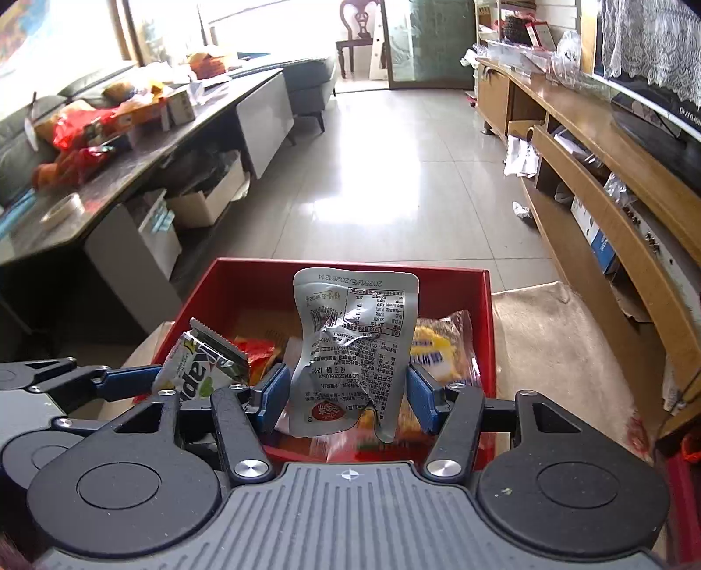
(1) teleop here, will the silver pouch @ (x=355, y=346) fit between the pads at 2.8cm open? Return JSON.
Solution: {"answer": false}
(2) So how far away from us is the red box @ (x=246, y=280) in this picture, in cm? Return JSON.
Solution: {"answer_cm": 34}
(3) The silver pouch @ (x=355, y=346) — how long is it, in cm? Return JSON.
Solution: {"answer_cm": 7}
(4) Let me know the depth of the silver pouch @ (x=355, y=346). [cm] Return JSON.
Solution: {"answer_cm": 14}
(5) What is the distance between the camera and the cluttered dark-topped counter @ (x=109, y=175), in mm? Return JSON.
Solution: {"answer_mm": 502}
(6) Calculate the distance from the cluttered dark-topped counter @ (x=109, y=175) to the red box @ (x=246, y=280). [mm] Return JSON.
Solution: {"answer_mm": 475}
